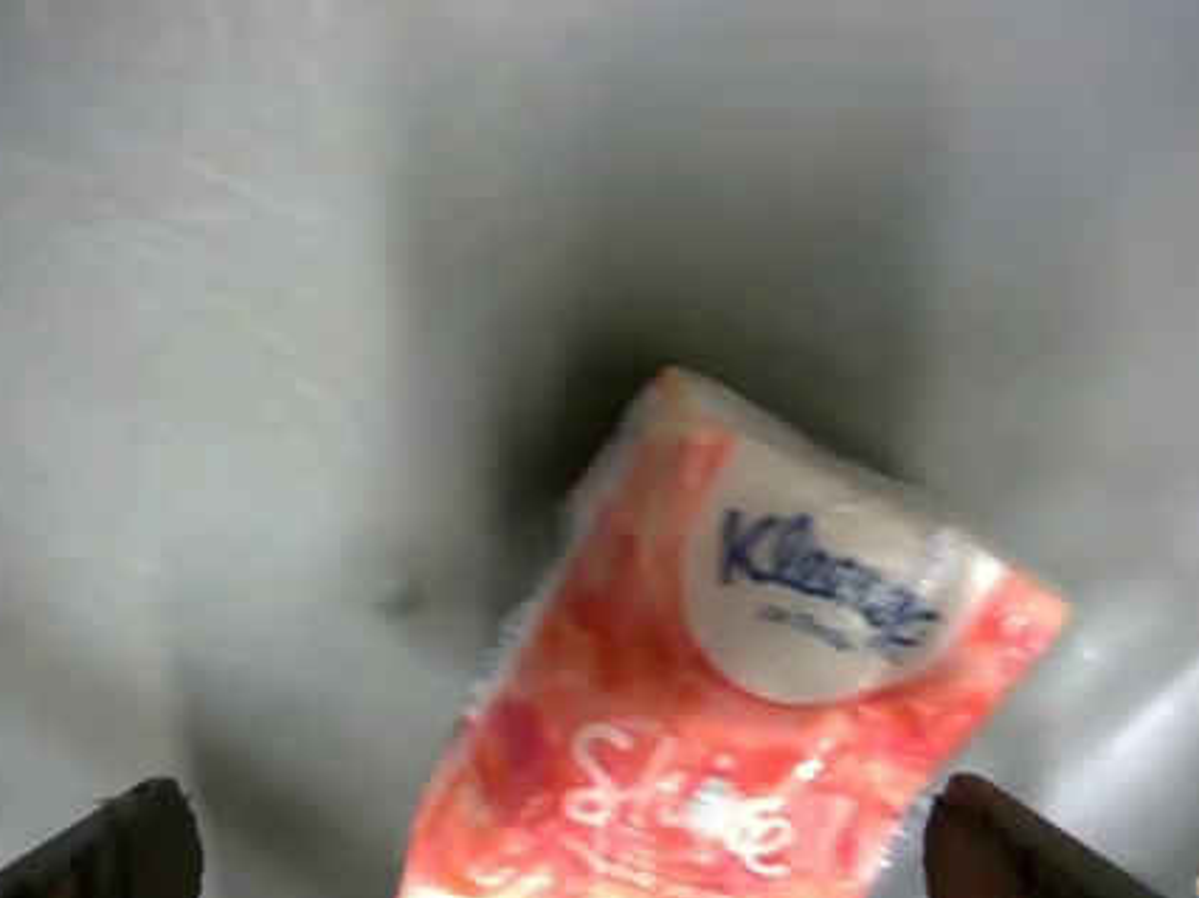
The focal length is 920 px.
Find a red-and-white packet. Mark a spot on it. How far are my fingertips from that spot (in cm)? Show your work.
Where the fingertips would meet: at (560, 828), depth ~ 9.5 cm
Red-and-white packet: at (775, 640), depth ~ 10.4 cm
Forward = object depth - fingertip depth = 10.4 - 9.5 = 0.9 cm
Right of the fingertips ~ 2.4 cm
Down from the fingertips ~ -1.8 cm
Total distance = sqrt(forward**2 + right**2 + down**2) = sqrt(0.9**2 + 2.4**2 + (-1.8)**2) = 3.1 cm
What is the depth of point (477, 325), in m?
0.112
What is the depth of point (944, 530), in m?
0.103
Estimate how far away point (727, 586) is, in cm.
10.2
